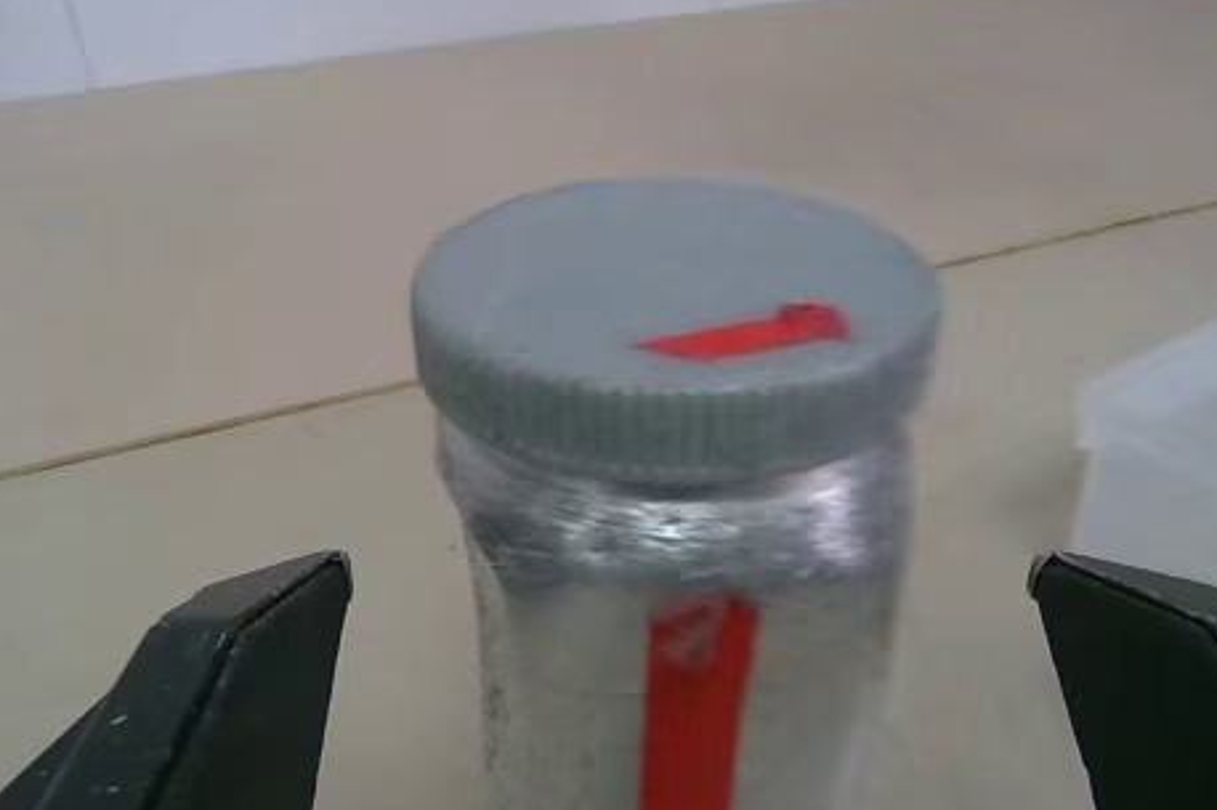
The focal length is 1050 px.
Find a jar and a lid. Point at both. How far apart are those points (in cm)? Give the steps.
Jar: at (676, 370), depth ≈ 8.0 cm
Lid: at (615, 330), depth ≈ 8.5 cm
Difference in the image plane ≈ 0.6 cm
Depth difference = 8.5 - 8.0 = 0.5 cm
Distance = √(difference in the image plane² + depth difference²) = √(0.6² + 0.5²) = 0.8 cm
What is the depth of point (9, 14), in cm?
50.6
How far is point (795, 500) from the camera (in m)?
0.084
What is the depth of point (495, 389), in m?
0.082
